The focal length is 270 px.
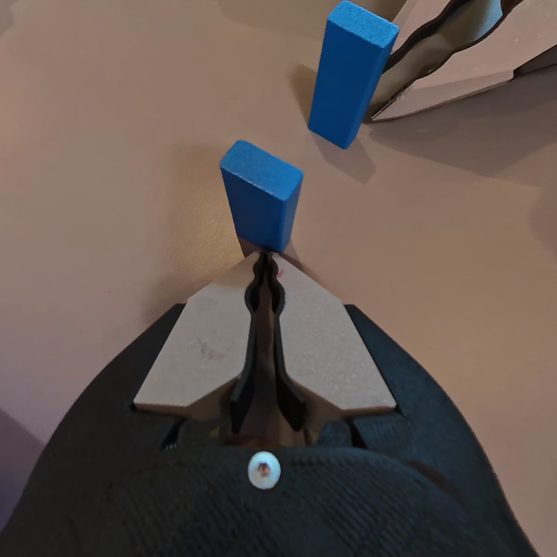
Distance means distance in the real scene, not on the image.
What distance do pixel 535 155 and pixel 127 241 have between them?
256mm

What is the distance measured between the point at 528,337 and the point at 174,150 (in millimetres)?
228

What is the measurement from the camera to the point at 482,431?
139mm

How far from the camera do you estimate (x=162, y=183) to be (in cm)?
16.5

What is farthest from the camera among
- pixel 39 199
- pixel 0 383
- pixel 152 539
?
pixel 39 199

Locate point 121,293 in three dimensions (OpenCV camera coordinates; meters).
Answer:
(-0.087, 0.008, 0.147)

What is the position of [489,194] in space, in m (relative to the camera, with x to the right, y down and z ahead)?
(0.127, -0.051, 0.172)

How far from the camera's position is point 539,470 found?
0.135 meters

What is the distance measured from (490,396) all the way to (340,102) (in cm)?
17.1

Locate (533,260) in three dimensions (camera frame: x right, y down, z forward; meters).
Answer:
(0.143, -0.010, 0.163)

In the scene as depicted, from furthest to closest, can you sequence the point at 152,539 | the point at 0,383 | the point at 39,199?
the point at 39,199 > the point at 0,383 > the point at 152,539

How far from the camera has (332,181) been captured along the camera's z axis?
17.0cm

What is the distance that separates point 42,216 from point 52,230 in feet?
0.037

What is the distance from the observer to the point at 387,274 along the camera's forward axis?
0.157 metres

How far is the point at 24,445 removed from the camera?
126 millimetres

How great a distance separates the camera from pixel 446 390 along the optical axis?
14.3 centimetres

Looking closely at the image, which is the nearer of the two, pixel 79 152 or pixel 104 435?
pixel 104 435

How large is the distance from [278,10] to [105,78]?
0.135 meters

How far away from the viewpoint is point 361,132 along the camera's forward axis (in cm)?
18.0

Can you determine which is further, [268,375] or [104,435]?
[268,375]

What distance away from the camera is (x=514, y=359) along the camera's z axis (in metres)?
0.148

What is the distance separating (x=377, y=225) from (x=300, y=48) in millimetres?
142
